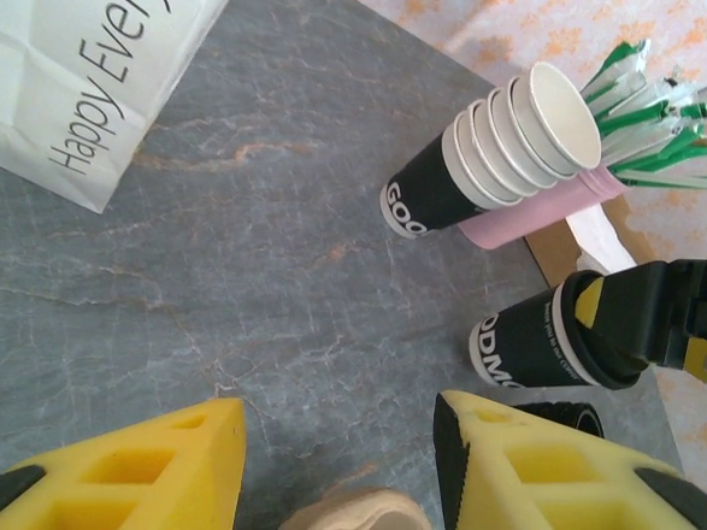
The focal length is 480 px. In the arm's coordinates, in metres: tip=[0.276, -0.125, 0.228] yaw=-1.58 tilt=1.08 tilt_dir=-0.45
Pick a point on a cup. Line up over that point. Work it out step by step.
Cup: pixel (434, 193)
Going straight down, the gripper lands at: (92, 458)
Gap right in the picture ~ 0.209 m
Gap up in the picture ~ 0.206 m
Picture right, in the arm's axes = (cos(yaw), sin(yaw)) = (cos(-1.58), sin(-1.58)) = (-0.009, -1.000)
Picture up, in the arm's axes = (-sin(yaw), cos(yaw)) = (1.000, -0.009)
Move = gap right * picture right + gap up * picture up = 0.209 * (-0.009, -1.000) + 0.206 * (1.000, -0.009) = (0.204, -0.211) m
Target = tip + move = (0.276, -0.125) + (0.204, -0.211) = (0.480, -0.336) m
Distance to move = sqrt(0.204**2 + (-0.211)**2) = 0.293 m
Lined up before moving (within 0.02 m)? 0.293 >= 0.02, so no
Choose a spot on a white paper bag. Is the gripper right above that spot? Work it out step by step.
White paper bag: pixel (76, 42)
Going straight down, the gripper lands at: (92, 458)
Gap right in the picture ~ -0.064 m
Gap up in the picture ~ 0.147 m
Picture right, in the arm's axes = (cos(yaw), sin(yaw)) = (cos(-1.58), sin(-1.58)) = (-0.009, -1.000)
Picture up, in the arm's axes = (-sin(yaw), cos(yaw)) = (1.000, -0.009)
Move = gap right * picture right + gap up * picture up = -0.064 * (-0.009, -1.000) + 0.147 * (1.000, -0.009) = (0.148, 0.063) m
Target = tip + move = (0.276, -0.125) + (0.148, 0.063) = (0.424, -0.062) m
Distance to move = sqrt(0.148**2 + 0.063**2) = 0.161 m
Lined up (within 0.02 m)? 0.161 >= 0.02, so no
